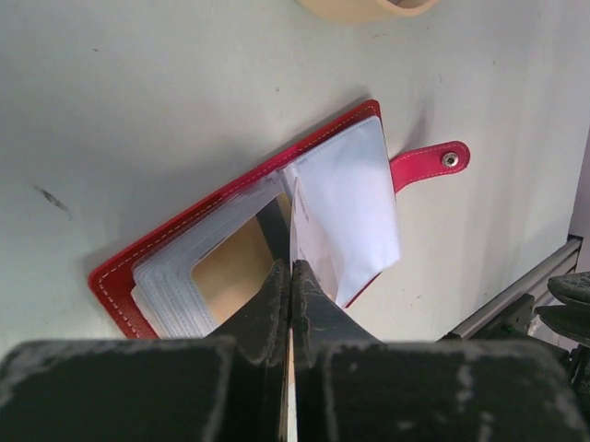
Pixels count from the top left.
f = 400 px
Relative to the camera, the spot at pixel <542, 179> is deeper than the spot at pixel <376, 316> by 0.162 m.
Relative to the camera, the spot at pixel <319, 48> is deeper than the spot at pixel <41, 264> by 0.056 m.
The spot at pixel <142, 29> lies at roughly 0.129 m from the camera.
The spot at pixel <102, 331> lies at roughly 0.141 m from the camera.
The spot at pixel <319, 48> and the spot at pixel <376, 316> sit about 0.168 m from each other.
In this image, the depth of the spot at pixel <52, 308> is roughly 0.128 m.
